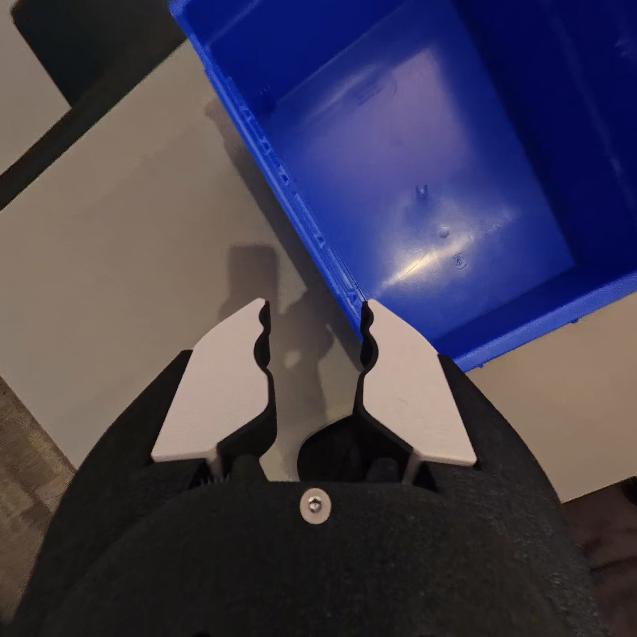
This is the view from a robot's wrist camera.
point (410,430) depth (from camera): 6.8 cm
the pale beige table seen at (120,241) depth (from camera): 27.7 cm
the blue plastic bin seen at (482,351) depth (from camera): 21.4 cm
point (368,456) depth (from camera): 7.6 cm
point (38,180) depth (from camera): 27.3 cm
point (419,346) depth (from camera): 9.7 cm
